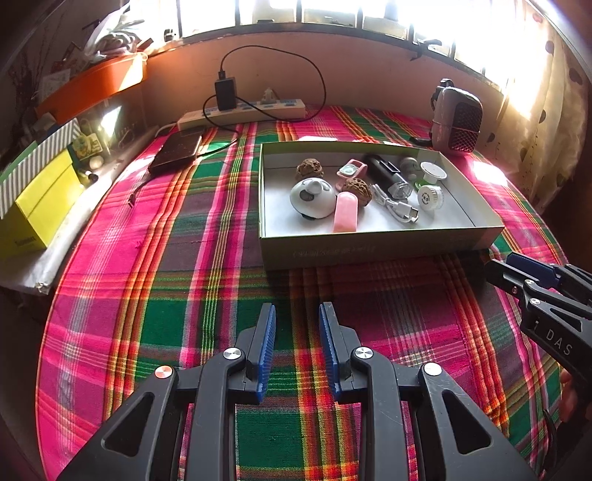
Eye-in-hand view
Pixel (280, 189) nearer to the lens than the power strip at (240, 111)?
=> Yes.
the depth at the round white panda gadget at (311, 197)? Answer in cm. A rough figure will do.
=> 19 cm.
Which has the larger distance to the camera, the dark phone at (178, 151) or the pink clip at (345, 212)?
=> The dark phone.
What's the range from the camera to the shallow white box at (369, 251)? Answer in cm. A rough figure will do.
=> 16 cm.
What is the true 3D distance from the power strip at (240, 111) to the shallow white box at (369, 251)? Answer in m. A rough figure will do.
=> 0.37 m.
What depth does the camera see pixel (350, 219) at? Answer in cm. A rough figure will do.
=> 17 cm.
